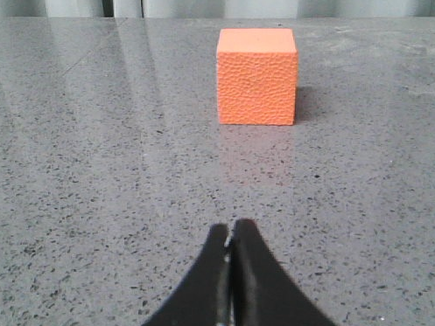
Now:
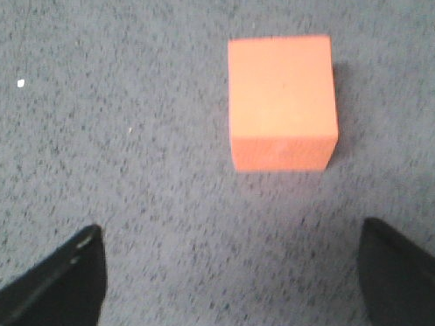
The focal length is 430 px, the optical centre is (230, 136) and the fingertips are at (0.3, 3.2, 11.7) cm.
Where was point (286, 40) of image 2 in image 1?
[261, 29]
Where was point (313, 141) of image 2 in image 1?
[279, 57]
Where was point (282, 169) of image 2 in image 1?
[257, 122]
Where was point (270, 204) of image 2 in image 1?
[246, 138]
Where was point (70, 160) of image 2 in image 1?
[82, 116]
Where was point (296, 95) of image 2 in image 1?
[267, 41]
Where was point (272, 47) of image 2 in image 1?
[251, 30]
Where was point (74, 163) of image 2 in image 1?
[84, 118]
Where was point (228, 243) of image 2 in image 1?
[206, 154]
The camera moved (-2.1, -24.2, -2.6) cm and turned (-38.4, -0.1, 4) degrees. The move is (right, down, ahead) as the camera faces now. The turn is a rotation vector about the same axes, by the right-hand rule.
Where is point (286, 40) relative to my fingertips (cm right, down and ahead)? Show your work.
In image 1: (261, 29)
Lens distortion: small
Without the rotation = (261, 29) rotated by (38.4, 0.1, -4) degrees = (254, -426)
Parallax in y = -426 - 40 = -466 px
Pixels from centre = -426 - 136 = -562 px
Depth = (focal length * move down - pixels from centre * move ahead) / parallax = (430 * (-24.2) - (-562) * (-2.6)) / (-466) = (-10406 - 1461.2) / (-466) = -11867.2 / (-466) = 25.5 cm
Right of the camera = (x - centre x) * depth / focal length = (286 - 230) * 25.5 / 430 = 3.3 cm
Down from the camera = (y - centre y) * depth / focal length = (40 - 136) * 25.5 / 430 = -5.7 cm
From the fingertips = (right, down, depth) - fingertips = (3.3, -5.7, 25.5) - (0.3, 3.2, 11.7) = (3.0, -8.9, 13.8) cm
Between the fingers? no
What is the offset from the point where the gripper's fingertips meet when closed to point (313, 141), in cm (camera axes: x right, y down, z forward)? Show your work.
In image 1: (279, 57)
Lens distortion: small
Without the rotation = (279, 57) rotated by (38.4, 0.1, -4) degrees = (282, -361)
Parallax in y = -361 - 141 = -502 px
Pixels from centre = -361 - 136 = -497 px
Depth = (focal length * move down - pixels from centre * move ahead) / parallax = (430 * (-24.2) - (-497) * (-2.6)) / (-502) = (-10406 - 1292.2) / (-502) = -11698.2 / (-502) = 23.3 cm
Right of the camera = (x - centre x) * depth / focal length = (313 - 230) * 23.3 / 430 = 4.5 cm
Down from the camera = (y - centre y) * depth / focal length = (141 - 136) * 23.3 / 430 = 0.3 cm
From the fingertips = (right, down, depth) - fingertips = (4.5, 0.3, 23.3) - (0.3, 3.2, 11.7) = (4.2, -2.9, 11.6) cm
Between the fingers? no
